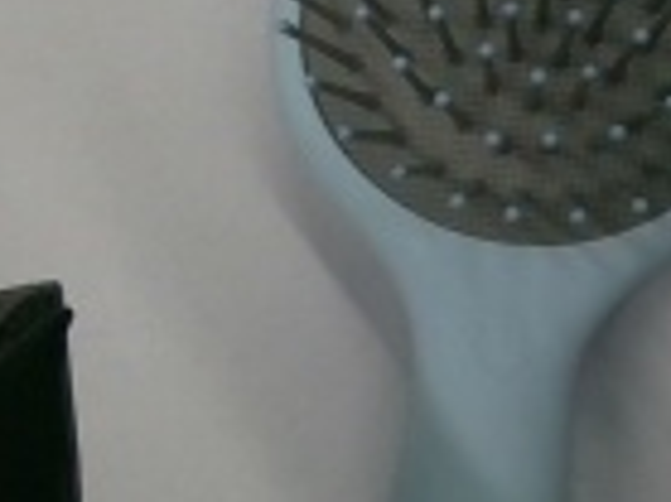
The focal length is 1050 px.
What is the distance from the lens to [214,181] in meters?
0.157

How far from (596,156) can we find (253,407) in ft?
0.197

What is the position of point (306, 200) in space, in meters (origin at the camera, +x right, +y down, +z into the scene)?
(-0.004, -0.007, 0.154)

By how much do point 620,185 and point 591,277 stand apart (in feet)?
0.039

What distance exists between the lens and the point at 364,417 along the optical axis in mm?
148

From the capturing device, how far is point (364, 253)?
0.152 m

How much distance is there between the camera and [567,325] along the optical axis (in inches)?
4.98

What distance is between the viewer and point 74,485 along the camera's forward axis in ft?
0.303

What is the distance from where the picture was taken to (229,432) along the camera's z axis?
0.493ft

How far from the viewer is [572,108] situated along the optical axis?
4.95 inches

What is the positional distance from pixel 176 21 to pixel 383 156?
4.9cm

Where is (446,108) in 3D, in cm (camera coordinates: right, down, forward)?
(1.4, -1.7, 12.8)

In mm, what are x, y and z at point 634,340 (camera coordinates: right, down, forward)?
(42, 13, 143)

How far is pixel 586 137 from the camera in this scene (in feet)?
0.412

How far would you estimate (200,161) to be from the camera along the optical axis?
0.517ft
